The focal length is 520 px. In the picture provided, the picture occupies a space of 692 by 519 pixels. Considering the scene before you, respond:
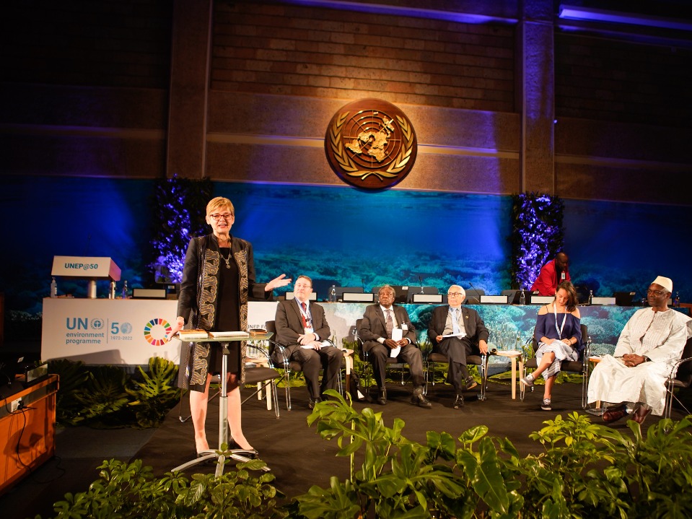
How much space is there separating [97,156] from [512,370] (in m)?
7.15

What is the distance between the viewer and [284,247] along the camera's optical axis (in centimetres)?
879

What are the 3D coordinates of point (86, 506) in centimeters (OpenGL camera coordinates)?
(-79, -75, -160)

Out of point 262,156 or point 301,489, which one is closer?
point 301,489

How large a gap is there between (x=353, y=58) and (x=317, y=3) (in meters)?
1.10

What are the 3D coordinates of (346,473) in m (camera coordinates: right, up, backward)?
(0.00, -1.27, -3.08)

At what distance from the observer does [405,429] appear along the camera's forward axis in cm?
417

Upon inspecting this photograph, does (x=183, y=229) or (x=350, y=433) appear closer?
(x=350, y=433)

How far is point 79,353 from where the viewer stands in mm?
5436

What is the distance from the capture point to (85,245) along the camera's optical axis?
333 inches

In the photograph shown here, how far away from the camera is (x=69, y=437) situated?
4.29 meters

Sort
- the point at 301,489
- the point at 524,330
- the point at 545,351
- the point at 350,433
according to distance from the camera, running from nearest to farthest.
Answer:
the point at 350,433 → the point at 301,489 → the point at 545,351 → the point at 524,330

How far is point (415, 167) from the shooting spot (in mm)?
9083

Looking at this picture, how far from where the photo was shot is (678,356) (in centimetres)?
435

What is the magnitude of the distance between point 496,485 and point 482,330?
14.5ft

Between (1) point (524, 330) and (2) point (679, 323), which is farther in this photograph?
(1) point (524, 330)

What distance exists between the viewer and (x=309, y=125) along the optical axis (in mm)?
8839

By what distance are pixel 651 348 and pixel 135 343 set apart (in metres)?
5.01

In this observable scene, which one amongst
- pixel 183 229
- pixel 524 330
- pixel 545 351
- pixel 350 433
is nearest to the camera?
pixel 350 433

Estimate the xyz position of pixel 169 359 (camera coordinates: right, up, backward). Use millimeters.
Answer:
(-1872, -1060, -5562)

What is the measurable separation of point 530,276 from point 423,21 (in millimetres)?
4912

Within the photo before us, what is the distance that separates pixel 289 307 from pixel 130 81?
5.75 metres

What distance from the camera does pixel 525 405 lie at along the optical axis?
16.8 ft
